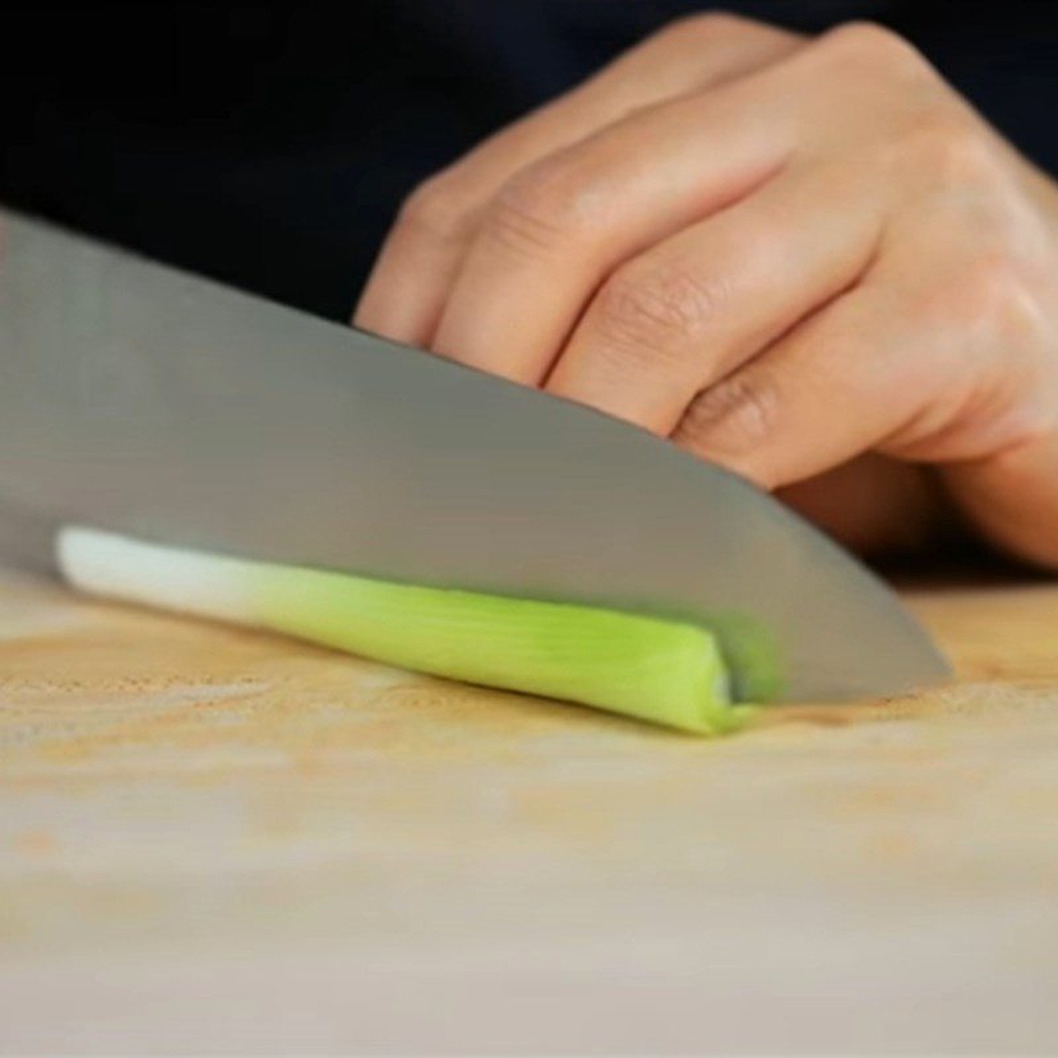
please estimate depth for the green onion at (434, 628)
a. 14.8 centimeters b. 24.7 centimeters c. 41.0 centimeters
c
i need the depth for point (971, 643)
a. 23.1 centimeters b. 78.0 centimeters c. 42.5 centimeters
c
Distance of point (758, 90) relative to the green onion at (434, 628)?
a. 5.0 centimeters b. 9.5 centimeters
b
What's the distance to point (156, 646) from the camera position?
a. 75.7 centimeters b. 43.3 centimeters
b
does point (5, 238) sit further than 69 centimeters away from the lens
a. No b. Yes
a
